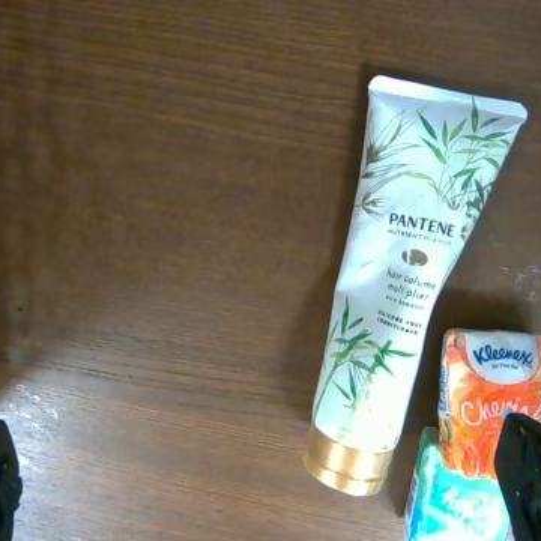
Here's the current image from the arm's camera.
Cropping slivers off the image's upper edge, which object is lost sooner, the Pantene tube or the green packet at [457, 505]?
The Pantene tube.
If x were measured rightward from the left edge, which of the Pantene tube and the image centre would have the higher x, the centre or the object?
The object.
If you stood in front of the camera looking at it, would the green packet at [457, 505] be on your left?
Yes.
With x growing to the right, is centre_x minus the Pantene tube's x greater than zero?
No.
If the gripper swept sideways toward the green packet at [457, 505], which of its sides, left or right, would the gripper reach first, as seen from the camera?
Left.
